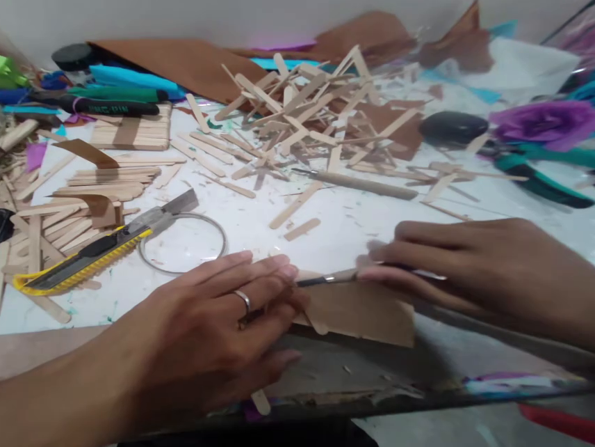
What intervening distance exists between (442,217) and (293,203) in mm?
146

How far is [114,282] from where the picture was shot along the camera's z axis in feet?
0.520

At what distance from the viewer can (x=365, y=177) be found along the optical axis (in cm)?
28.4

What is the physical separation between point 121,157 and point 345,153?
26.9 centimetres

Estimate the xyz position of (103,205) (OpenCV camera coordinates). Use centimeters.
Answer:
(-18.5, -2.5, 17.2)

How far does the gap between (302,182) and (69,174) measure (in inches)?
10.41

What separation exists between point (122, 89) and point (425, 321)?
1.530 ft

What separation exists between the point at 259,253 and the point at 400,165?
0.712 ft

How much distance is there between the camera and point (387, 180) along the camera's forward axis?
0.286m

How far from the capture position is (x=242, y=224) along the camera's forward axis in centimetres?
21.7

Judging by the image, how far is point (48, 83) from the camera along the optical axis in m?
0.244

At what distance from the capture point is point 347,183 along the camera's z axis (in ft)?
0.859

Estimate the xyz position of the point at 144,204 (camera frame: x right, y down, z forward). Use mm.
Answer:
(-159, -27, 201)

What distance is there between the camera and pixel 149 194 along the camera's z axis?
20.7 centimetres

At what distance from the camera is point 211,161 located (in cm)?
24.6

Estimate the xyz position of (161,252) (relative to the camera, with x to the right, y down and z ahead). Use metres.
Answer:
(-0.127, 0.037, 0.182)

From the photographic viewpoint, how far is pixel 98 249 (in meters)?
0.151

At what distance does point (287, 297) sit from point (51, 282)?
200 millimetres
